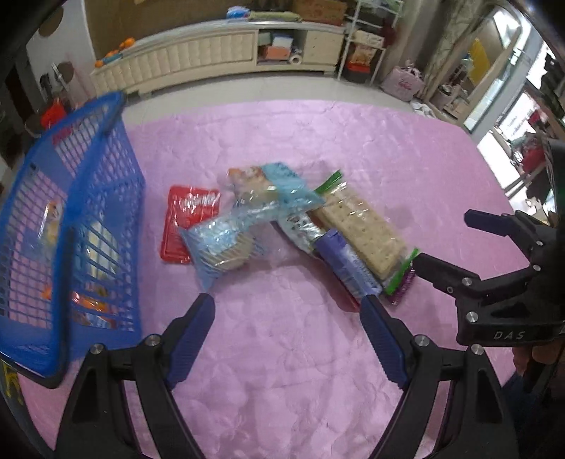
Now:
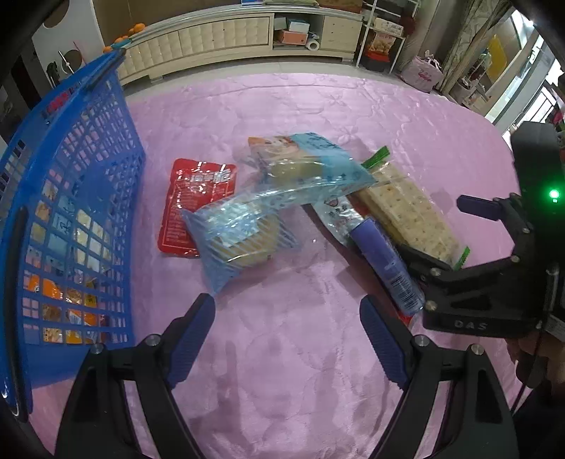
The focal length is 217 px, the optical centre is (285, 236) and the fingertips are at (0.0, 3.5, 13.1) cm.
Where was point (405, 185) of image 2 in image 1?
[355, 202]
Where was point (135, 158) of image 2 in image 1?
[136, 182]
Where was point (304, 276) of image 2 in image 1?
[273, 276]
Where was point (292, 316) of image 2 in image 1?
[265, 307]
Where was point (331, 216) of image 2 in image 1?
[293, 230]
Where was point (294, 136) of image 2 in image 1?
[264, 167]
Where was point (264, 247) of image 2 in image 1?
[241, 255]
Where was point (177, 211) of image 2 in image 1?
[175, 228]
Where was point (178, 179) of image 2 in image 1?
[174, 203]
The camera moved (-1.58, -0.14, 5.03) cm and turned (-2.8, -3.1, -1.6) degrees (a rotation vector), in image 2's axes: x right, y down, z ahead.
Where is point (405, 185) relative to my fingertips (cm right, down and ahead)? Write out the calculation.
Same point in image 1: (355, 202)
Lens distortion: too large to triangulate
Depth ≈ 16.9 cm
Right of the camera ≈ 10.6 cm
Down from the camera ≈ -4.6 cm
Offset = (right, down, depth) − fingertips = (10.6, -4.6, 16.9) − (0.0, 3.5, 13.1) = (10.6, -8.1, 3.8) cm
Is that point where the fingertips would close? no
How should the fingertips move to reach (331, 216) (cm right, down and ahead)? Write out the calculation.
Same point in image 1: (293, 230)
Lens distortion: small
Corrected for the turn = (293, 230) rotated by (2.8, 3.1, 1.6) degrees = (305, 220)
Disparity in x = 305 − 331 = -26 px
Pixels from centre = 305 − 285 = 20 px
Depth = (focal length × move right − pixels from centre × move ahead) / disparity = (217 × (-1.58) − 20 × 5.03) / (-26) = (-342.86 − 100.6) / (-26) = -443.46 / (-26) = 17.1 cm
Right of the camera = (x − centre x) × depth / focal length = (331 − 285) × 17.1 / 217 = 3.6 cm
Down from the camera = (y − centre y) × depth / focal length = (216 − 236) × 17.1 / 217 = -1.6 cm
Offset = (right, down, depth) − fingertips = (3.6, -1.6, 17.1) − (0.0, 3.5, 13.1) = (3.6, -5.1, 4.0) cm
Is that point where the fingertips would close? no
